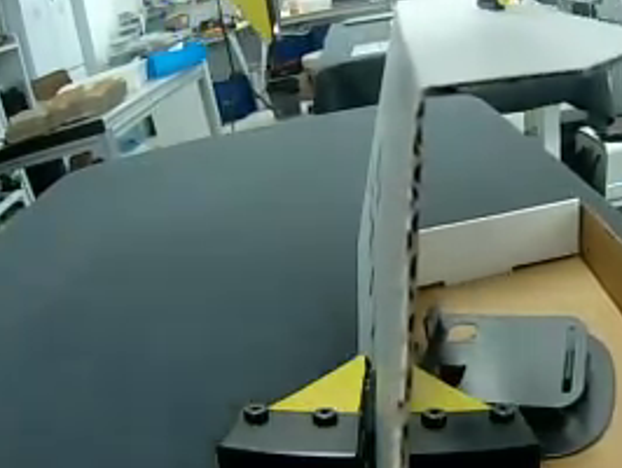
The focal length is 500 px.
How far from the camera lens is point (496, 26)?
0.096m

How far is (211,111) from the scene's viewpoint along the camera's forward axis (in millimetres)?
2384

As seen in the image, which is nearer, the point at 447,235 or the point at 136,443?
the point at 136,443

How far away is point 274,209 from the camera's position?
1.535ft

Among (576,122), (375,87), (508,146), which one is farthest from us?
(576,122)

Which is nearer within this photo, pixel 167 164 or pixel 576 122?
pixel 167 164

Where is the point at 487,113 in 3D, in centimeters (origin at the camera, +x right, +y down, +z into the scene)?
(22.5, -15.4, 59.0)

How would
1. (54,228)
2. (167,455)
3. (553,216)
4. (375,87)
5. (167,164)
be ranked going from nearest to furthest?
(167,455), (553,216), (54,228), (167,164), (375,87)

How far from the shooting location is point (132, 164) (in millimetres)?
722

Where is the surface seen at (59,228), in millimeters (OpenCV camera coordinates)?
(-312, -1, 554)

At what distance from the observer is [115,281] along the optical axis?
41.1 cm

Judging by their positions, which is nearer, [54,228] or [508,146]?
[508,146]

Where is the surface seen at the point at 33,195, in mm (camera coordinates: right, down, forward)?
(-2134, -245, 3344)

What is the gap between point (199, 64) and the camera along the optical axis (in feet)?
6.638

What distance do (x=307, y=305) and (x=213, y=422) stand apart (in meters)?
0.106

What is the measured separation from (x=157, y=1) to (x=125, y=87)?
359.3 centimetres

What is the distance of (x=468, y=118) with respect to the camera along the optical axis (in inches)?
23.24

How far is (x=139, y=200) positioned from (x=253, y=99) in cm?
371.8

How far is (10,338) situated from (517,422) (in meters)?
0.412

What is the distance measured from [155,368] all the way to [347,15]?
4.155 metres

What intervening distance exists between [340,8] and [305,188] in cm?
399.3

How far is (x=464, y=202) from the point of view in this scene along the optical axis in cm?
39.8

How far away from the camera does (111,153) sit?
1318 millimetres
